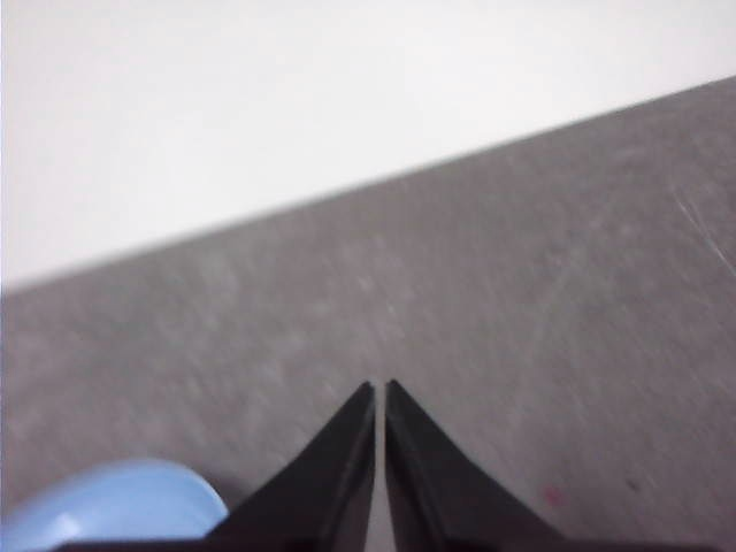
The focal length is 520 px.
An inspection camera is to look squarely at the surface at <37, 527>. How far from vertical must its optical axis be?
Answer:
Approximately 38 deg.
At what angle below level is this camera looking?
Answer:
Approximately 28 deg.
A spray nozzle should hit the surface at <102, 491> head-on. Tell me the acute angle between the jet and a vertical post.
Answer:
Approximately 40 deg.
